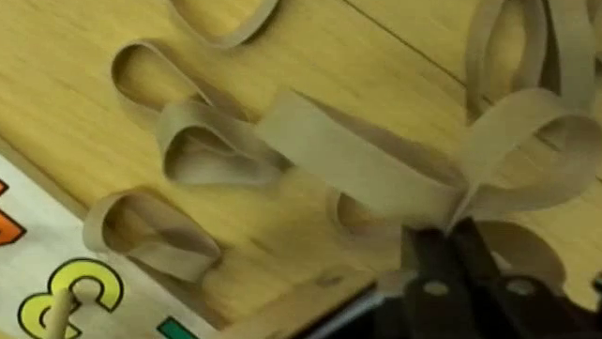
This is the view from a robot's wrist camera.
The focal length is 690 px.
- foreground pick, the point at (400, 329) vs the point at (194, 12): The point at (400, 329)
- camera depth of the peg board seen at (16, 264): 0.244 meters
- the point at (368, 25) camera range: 0.243 meters
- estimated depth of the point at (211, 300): 0.278 meters
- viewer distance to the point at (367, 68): 0.249 meters
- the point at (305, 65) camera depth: 0.245 meters
